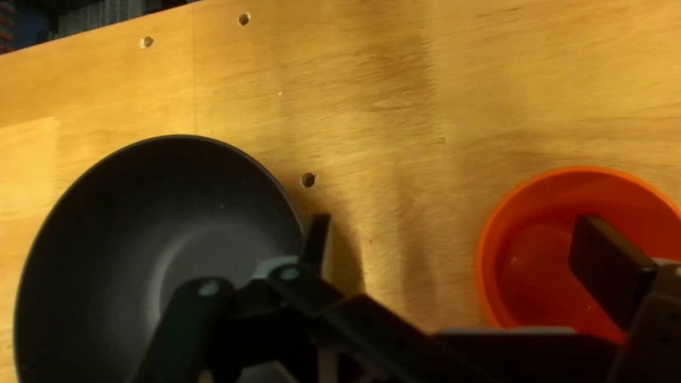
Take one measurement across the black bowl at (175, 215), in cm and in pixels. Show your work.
True size ≈ 16.4 cm
Edges: (15, 354), (255, 161)
Size in the image = √((255 - 15)² + (354 - 161)²) = 308 px
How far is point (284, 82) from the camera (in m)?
0.31
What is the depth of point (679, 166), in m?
0.24
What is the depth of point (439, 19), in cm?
29.6
